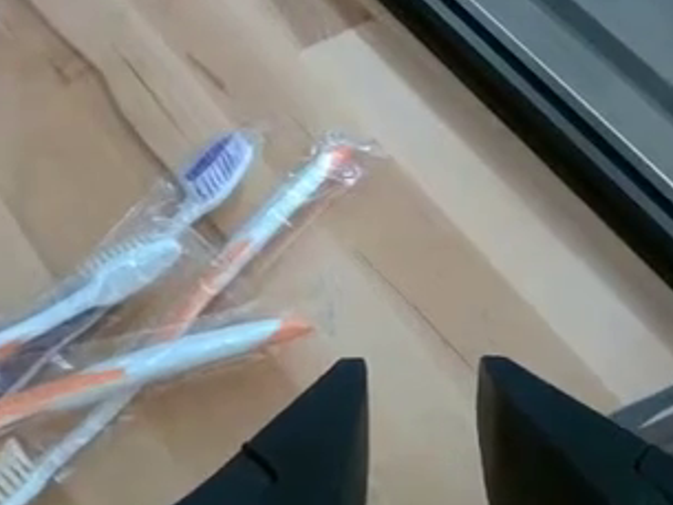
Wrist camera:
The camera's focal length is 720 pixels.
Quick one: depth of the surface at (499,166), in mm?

Somewhere near 291 mm.

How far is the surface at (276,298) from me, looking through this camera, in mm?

About 248 mm from the camera.

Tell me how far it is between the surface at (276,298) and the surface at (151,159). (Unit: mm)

About 74 mm, straight-line.

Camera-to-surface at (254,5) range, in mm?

About 323 mm.

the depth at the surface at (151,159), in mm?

Somewhere near 273 mm.

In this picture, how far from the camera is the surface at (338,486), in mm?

The camera is 69 mm from the surface at (338,486).

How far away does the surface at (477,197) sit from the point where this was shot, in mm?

Depth: 282 mm.

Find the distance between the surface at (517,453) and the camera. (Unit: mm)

It's about 85 mm away.

